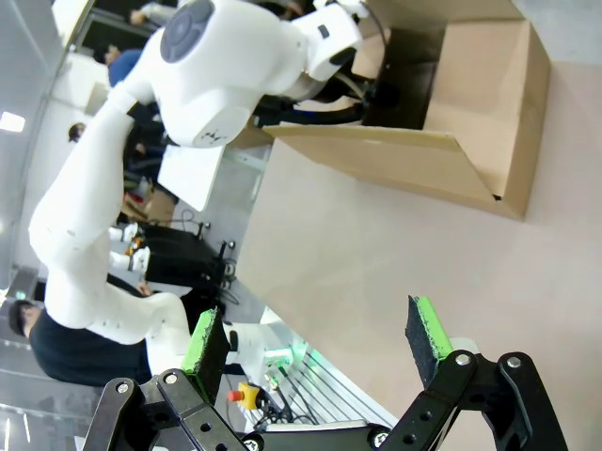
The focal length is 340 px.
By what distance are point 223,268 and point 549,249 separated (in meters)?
2.95

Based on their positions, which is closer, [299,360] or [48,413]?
[299,360]

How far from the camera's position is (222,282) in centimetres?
310.3

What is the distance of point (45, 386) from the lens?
3201 millimetres

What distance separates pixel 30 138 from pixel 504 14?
7035 mm

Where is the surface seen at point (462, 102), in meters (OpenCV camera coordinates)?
(0.203, -0.163, 0.377)

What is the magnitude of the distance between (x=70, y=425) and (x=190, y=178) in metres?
3.51

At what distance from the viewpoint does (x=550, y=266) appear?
348mm

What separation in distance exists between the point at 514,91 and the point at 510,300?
0.26 m

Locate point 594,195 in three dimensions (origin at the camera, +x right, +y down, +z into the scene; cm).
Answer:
(36.3, -4.5, 30.9)

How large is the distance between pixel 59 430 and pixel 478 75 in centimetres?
456.2

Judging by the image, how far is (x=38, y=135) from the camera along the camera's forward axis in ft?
16.20

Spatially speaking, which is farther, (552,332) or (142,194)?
(142,194)

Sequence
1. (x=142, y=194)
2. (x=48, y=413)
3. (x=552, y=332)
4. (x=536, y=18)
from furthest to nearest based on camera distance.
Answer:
(x=142, y=194) → (x=48, y=413) → (x=536, y=18) → (x=552, y=332)

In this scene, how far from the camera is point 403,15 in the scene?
424 mm

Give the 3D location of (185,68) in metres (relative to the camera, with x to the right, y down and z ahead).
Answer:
(-0.101, -0.145, 0.267)

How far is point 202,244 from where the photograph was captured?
3498 millimetres

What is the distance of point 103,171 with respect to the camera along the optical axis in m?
0.38

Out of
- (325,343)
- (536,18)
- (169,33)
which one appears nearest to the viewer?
(169,33)

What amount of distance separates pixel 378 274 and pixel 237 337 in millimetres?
440

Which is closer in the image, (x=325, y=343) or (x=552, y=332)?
(x=552, y=332)

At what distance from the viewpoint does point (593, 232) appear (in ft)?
1.00

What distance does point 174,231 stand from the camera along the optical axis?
139.56 inches
